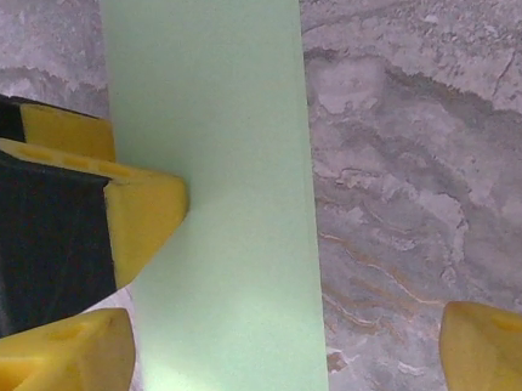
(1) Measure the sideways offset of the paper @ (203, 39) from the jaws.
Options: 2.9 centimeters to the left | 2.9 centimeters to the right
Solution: 2.9 centimeters to the left
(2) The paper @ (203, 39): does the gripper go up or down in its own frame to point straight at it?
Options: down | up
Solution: up
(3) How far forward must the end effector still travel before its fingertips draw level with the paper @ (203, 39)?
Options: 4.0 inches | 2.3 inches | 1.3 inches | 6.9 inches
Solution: 4.0 inches
